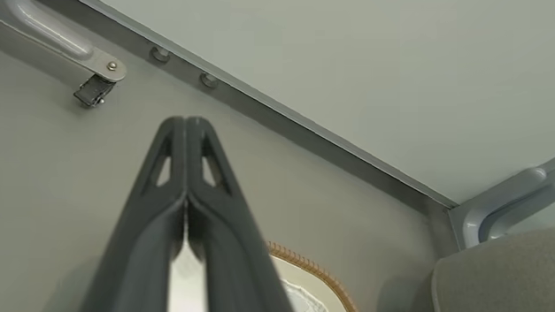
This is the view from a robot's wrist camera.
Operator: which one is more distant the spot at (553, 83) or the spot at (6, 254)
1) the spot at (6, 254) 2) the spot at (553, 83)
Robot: 2
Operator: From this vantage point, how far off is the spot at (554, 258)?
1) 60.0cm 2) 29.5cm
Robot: 1
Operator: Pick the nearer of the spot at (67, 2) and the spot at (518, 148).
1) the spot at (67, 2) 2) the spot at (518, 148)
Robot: 1
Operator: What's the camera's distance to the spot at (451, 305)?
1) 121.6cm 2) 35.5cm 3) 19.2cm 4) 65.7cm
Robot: 4
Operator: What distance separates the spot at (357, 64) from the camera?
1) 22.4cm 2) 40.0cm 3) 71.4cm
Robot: 3
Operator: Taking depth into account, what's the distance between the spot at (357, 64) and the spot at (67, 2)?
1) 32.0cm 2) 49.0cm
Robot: 2
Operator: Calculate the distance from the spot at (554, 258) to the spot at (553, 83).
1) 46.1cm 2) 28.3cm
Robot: 2
